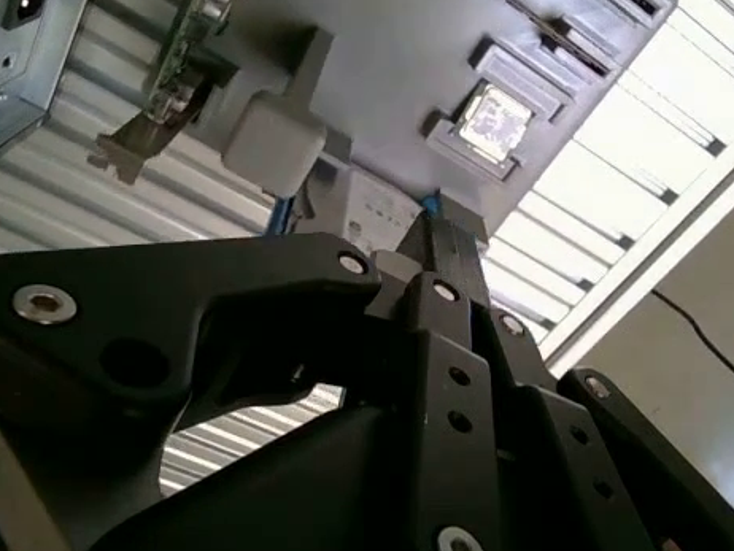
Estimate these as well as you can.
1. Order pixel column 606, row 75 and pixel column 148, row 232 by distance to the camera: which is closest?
Pixel column 606, row 75.
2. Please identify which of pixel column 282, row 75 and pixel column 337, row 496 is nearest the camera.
Pixel column 337, row 496.
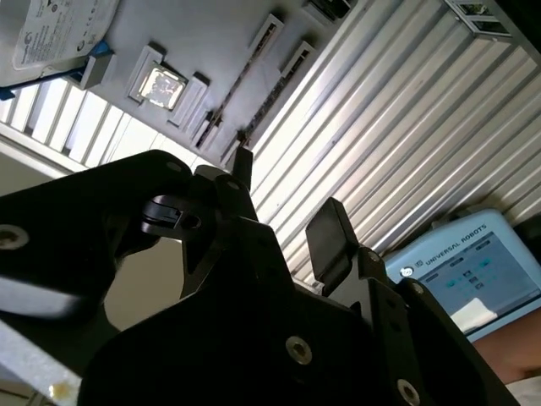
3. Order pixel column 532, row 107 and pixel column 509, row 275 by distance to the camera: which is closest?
Pixel column 532, row 107.
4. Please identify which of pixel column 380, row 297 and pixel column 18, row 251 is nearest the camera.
Pixel column 18, row 251.
